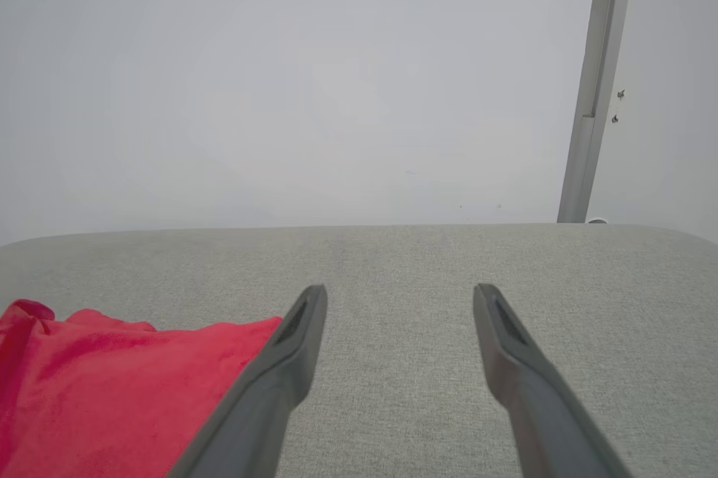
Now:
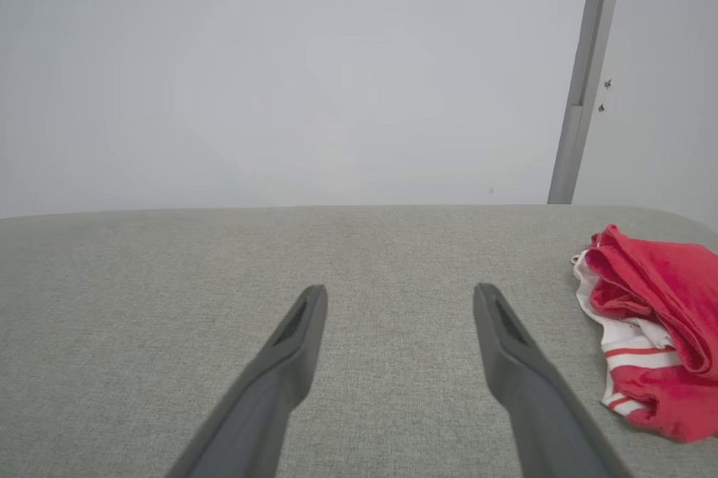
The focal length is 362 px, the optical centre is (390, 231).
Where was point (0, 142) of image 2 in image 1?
[37, 167]
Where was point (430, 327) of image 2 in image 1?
[403, 363]
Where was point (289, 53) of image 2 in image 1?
[294, 78]
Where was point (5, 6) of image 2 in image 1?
[36, 44]
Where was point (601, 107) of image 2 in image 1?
[614, 118]
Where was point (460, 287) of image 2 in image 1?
[440, 318]
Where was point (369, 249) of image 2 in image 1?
[358, 276]
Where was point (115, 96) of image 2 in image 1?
[136, 123]
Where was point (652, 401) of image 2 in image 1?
hidden
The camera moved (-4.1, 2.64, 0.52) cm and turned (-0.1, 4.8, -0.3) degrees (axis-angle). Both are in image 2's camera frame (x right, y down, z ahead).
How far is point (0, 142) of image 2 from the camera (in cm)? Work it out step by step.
In image 1: (37, 167)
Lens distortion: too large to triangulate
Depth ~ 57.1 cm
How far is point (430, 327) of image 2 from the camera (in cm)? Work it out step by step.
In image 1: (403, 363)
Lens distortion: small
Corrected for the turn = (403, 363) rotated by (0.1, -4.8, 0.3) degrees = (372, 362)
Disparity in x = 372 - 430 = -58 px
Pixels from centre = 372 - 390 = -18 px
Depth = (focal length * move right - pixels from centre * move ahead) / disparity = (362 * (-4.1) - (-18) * 0.52) / (-58) = (-1484.2 - (-9.36)) / (-58) = -1474.84 / (-58) = 25.4 cm
